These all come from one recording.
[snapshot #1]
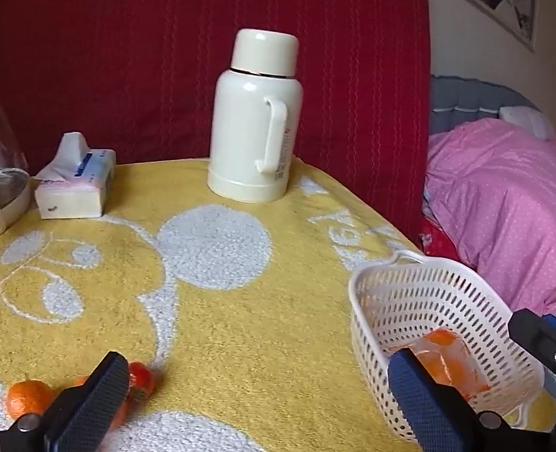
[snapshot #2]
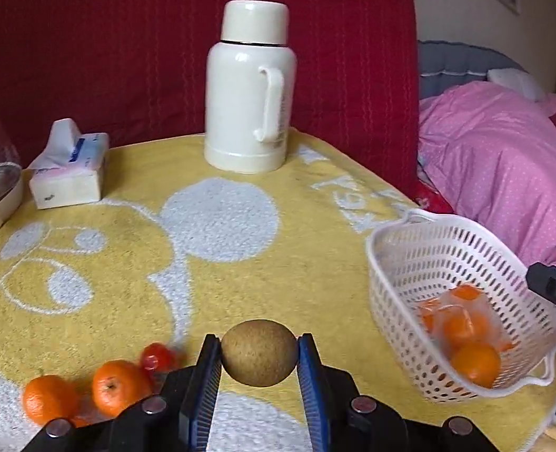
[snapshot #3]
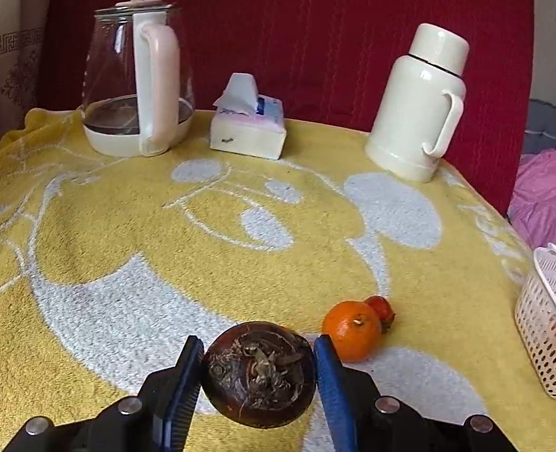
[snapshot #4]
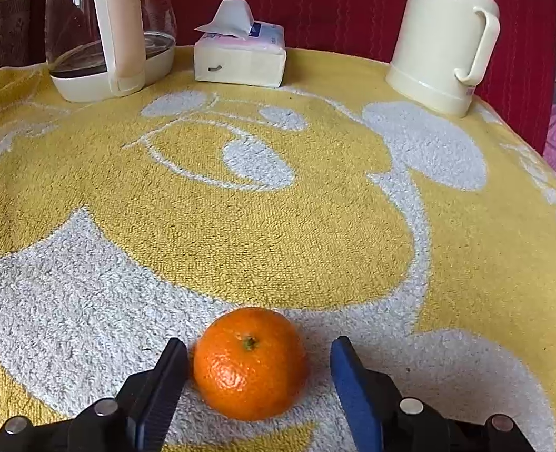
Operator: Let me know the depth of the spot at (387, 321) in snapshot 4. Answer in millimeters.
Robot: 141 mm
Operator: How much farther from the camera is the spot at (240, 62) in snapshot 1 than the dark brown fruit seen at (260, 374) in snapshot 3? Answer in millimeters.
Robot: 293 mm
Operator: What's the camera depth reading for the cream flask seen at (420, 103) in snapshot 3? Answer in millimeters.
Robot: 409 mm
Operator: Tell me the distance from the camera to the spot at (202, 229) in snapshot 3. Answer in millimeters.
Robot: 275 mm
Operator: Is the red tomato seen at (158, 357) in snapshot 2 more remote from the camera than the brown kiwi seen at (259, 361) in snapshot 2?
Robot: Yes
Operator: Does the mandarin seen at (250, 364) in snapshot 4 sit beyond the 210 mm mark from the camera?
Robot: No
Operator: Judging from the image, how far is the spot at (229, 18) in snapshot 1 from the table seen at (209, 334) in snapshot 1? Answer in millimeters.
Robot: 907 mm
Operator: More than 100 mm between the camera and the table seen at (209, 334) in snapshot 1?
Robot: Yes
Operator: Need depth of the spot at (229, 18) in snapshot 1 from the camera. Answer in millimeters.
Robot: 815 mm
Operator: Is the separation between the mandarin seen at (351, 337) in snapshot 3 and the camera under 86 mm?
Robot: No
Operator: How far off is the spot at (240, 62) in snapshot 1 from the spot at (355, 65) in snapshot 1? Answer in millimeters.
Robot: 757 mm
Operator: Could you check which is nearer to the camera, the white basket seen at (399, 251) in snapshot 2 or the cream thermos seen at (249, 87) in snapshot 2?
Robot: The white basket
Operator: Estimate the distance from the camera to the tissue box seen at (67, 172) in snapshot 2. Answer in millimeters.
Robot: 327 mm
